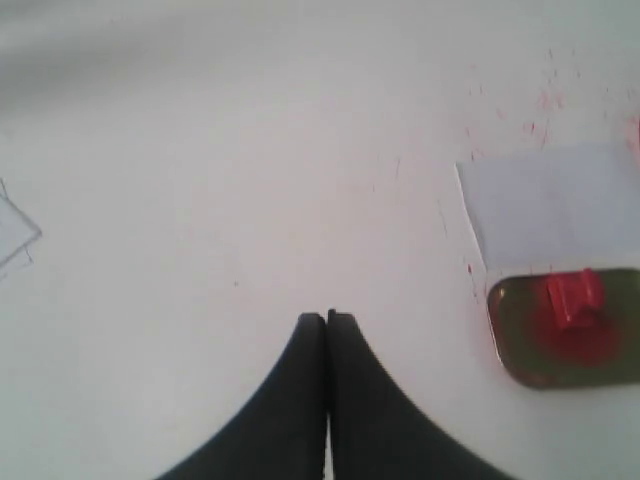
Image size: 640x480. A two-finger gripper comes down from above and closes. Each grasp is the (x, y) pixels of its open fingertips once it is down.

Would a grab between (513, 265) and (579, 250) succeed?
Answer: No

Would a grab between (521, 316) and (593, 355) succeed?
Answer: No

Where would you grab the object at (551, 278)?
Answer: [[526, 301], [612, 291]]

